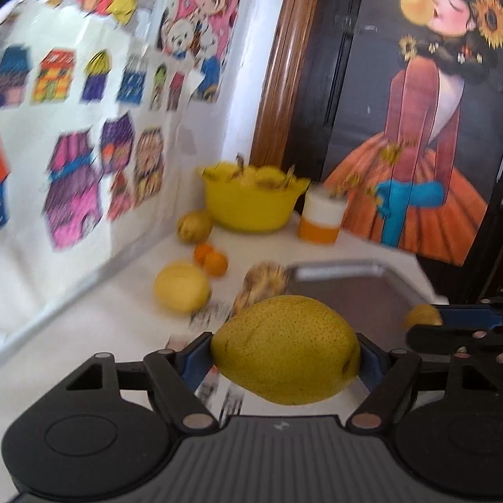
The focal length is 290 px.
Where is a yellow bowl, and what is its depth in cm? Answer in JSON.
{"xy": [251, 205], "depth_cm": 46.6}
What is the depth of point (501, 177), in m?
0.729
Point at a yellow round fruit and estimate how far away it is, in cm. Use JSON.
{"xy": [181, 286], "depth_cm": 27.7}
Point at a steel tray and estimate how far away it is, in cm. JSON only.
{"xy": [361, 290], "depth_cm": 41.6}
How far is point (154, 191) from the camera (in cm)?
36.5
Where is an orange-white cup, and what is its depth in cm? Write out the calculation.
Pixel: (322, 219)
Opposite edges: (315, 243), (328, 190)
Size in the image = sqrt((328 - 315)^2 + (243 - 190)^2) = 55 px
Real size ≈ 10.1 cm
Depth = focal length * real size / size in the image = 290 * 10.1 / 55 = 53.3 cm
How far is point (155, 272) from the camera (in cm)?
35.1
